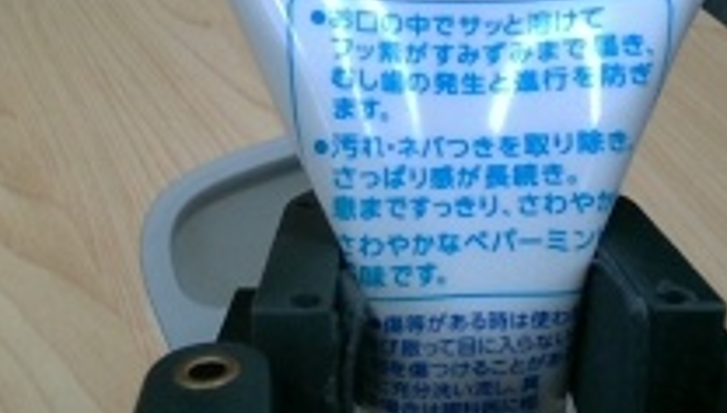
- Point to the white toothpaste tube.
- column 477, row 99
